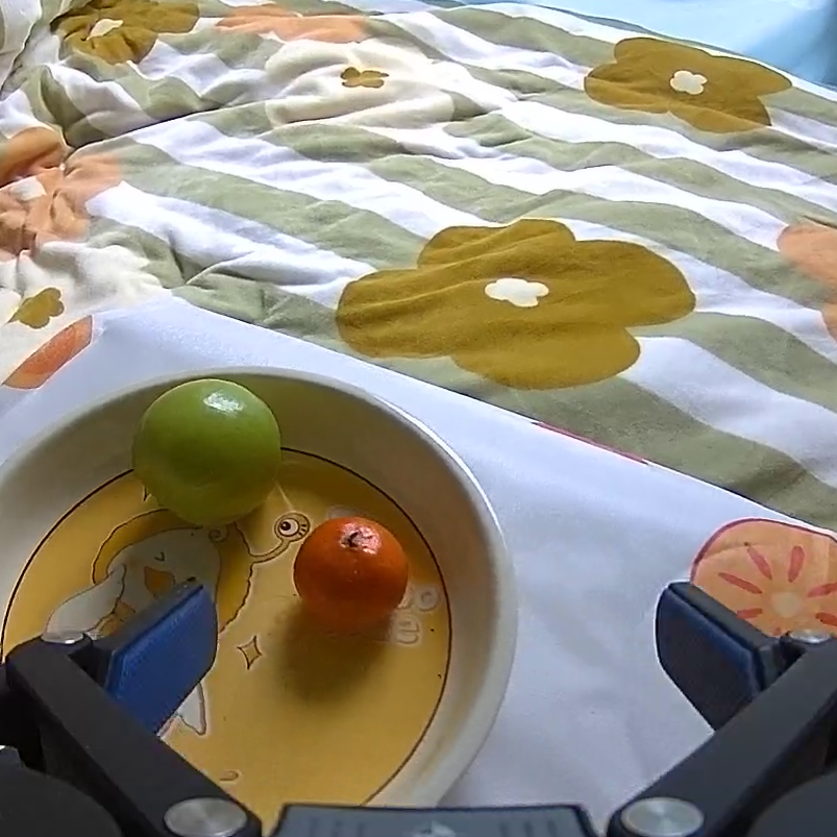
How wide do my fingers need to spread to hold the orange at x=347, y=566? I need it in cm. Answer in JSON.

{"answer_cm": 3.6}

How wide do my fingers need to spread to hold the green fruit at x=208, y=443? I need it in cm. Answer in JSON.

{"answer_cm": 5.1}

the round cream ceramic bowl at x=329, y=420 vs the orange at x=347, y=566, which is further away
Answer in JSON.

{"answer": "round cream ceramic bowl"}

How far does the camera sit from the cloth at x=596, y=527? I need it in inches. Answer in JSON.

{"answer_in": 11.2}

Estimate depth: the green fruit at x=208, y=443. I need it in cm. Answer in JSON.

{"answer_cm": 25.2}

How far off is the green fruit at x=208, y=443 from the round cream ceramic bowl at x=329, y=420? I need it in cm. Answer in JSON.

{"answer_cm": 5.2}

